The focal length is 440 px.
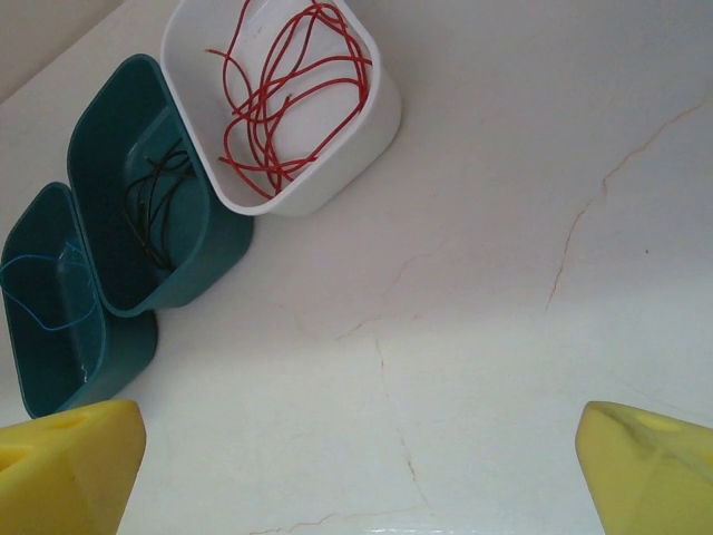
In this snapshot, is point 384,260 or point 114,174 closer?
point 384,260

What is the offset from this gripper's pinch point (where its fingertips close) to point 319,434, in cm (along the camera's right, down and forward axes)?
(-2.9, 9.9, 25.4)

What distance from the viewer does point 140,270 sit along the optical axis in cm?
45.6

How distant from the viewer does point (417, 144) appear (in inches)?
13.12

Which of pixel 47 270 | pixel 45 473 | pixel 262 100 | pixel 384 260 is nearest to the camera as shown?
pixel 45 473

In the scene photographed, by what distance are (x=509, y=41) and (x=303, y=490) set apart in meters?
0.372

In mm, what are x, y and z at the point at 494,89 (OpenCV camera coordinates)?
(99, -126, 308)

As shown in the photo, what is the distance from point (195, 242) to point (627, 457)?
0.426 metres

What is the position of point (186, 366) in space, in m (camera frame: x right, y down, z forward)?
(-0.167, 0.098, 0.433)

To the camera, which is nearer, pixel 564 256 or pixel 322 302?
pixel 564 256

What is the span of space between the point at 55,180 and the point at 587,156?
2.177 feet

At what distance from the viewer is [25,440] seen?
0.073m

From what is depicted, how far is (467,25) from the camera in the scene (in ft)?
1.061

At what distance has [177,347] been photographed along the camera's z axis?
44.3cm

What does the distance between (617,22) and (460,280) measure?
18.9 cm

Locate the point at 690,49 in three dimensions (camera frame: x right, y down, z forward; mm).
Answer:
(195, -126, 252)

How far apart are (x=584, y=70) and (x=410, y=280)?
17.8cm

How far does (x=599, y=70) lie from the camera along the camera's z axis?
0.900 ft

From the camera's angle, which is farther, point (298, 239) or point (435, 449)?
point (298, 239)

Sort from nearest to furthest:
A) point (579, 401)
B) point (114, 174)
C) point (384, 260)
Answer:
point (579, 401) → point (384, 260) → point (114, 174)

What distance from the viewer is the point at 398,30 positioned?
353mm

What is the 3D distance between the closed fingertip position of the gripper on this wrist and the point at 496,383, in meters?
0.215

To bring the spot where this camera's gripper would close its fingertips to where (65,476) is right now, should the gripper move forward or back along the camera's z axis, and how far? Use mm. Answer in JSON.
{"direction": "back", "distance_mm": 22}

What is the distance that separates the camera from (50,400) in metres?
0.469

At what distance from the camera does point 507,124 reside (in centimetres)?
30.0

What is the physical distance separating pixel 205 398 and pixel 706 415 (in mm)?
380

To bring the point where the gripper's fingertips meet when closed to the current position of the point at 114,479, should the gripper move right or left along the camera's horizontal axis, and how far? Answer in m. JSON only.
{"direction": "left", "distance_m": 0.049}
